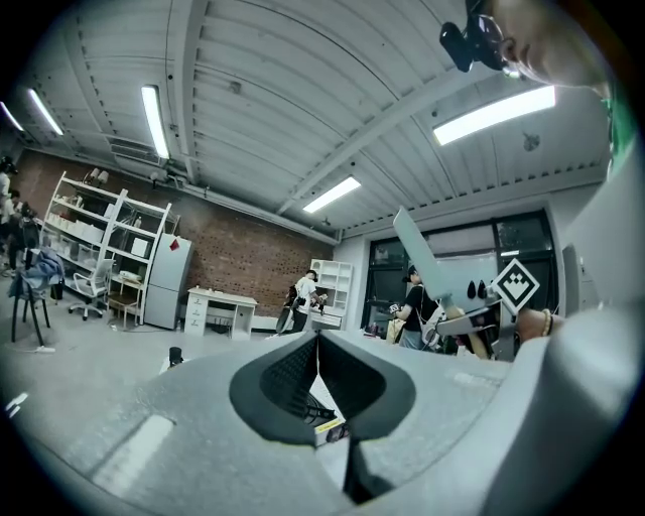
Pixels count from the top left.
Guess how far the spot at pixel (424, 334) is from the lens.
Options: 1.8 feet | 3.4 feet
Answer: 3.4 feet
Say the depth of the spot at pixel (286, 174).
Options: 1.9 feet | 1.0 feet | 7.7 feet | 3.9 feet
Answer: 7.7 feet
What's the as-the-crow-flies distance from the spot at pixel (286, 174) to the spot at pixel (219, 248)?
Options: 13.5 feet | 6.6 feet | 3.2 feet
Answer: 6.6 feet
9 feet: is the spot at pixel (349, 186) farther than that from the camera?
Options: Yes | No
Answer: No
